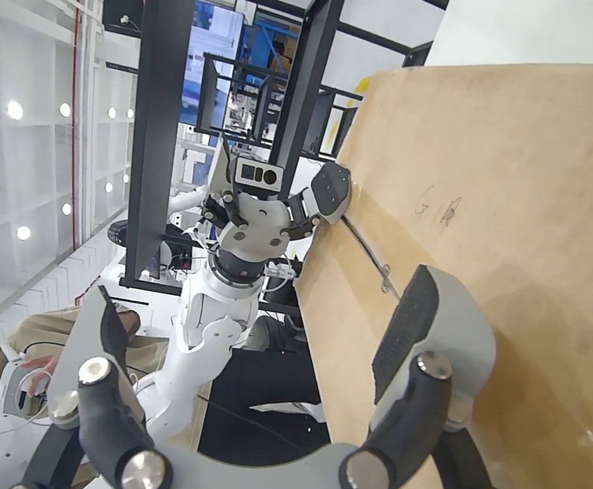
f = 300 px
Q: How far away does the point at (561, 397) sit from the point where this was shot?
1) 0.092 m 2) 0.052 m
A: 1
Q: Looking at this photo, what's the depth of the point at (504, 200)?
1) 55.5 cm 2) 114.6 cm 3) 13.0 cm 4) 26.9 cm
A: 3
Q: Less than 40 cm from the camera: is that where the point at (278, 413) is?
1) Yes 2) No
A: 2
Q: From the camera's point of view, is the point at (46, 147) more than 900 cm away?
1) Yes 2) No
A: 2
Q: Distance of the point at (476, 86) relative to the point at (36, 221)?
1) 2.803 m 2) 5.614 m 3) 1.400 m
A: 2
